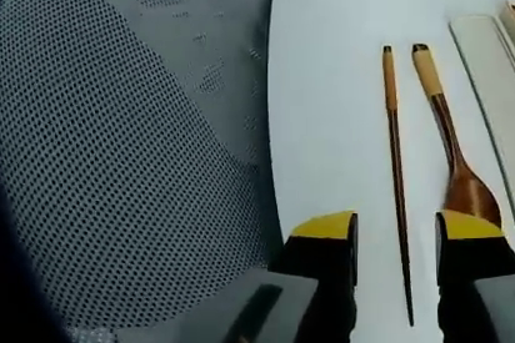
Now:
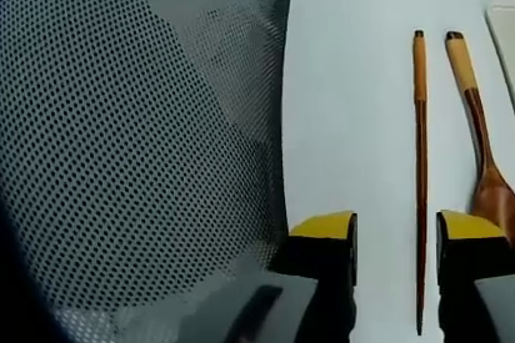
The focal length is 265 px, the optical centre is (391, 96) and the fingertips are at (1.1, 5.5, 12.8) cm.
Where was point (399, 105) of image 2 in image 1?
[372, 115]
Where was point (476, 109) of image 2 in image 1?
[444, 112]
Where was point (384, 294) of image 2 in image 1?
[375, 293]
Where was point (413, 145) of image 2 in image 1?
[387, 151]
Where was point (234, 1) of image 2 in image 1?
[216, 27]
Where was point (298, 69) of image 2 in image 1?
[281, 87]
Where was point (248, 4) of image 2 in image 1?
[229, 29]
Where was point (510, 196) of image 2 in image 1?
[482, 189]
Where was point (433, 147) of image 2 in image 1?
[406, 151]
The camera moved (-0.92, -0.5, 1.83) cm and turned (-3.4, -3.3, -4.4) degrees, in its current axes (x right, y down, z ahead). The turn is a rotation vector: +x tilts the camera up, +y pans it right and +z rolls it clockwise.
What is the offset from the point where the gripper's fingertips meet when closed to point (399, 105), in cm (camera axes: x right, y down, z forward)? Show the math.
Same point in image 1: (372, 115)
Lens distortion: small
Corrected for the turn = (372, 115) rotated by (3.4, 3.3, 4.4) degrees = (387, 98)
Shift in x = 387 - 399 = -12 px
Pixels from centre = 387 - 391 = -4 px
Depth = (focal length · move right - pixels from centre · move ahead) / shift = (265 · (-0.92) - (-4) · 1.83) / (-12) = (-243.8 - (-7.32)) / (-12) = -236.48 / (-12) = 19.7 cm
Right of the camera = (x - centre x) · depth / focal length = (399 - 391) · 19.7 / 265 = 0.6 cm
Down from the camera = (y - centre y) · depth / focal length = (105 - 96) · 19.7 / 265 = 0.7 cm
From the fingertips = (right, down, depth) - fingertips = (0.6, 0.7, 19.7) - (1.1, 5.5, 12.8) = (-0.5, -4.8, 6.9) cm
Between the fingers? no
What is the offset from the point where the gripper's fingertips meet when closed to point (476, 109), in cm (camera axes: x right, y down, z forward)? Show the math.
Same point in image 1: (444, 112)
Lens distortion: too large to triangulate
Depth ≈ 18.7 cm
Right of the camera ≈ 6.3 cm
Down from the camera ≈ 1.0 cm
From the fingertips = (right, down, depth) - fingertips = (6.3, 1.0, 18.7) - (1.1, 5.5, 12.8) = (5.2, -4.5, 5.9) cm
Between the fingers? no
